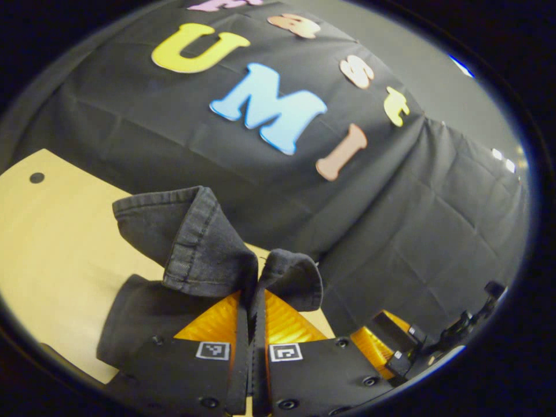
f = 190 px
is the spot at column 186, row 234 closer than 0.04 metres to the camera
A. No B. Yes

A. No

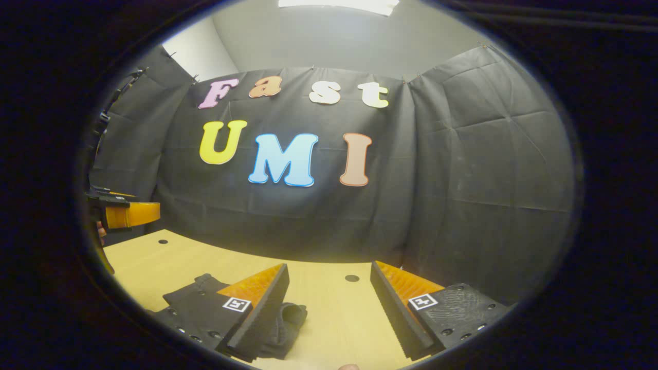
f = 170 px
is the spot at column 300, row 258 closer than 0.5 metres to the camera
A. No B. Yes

A. No

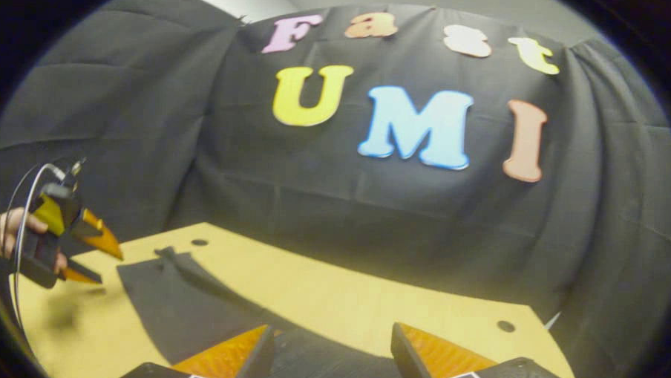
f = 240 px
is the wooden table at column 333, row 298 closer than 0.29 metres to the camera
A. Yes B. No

B. No

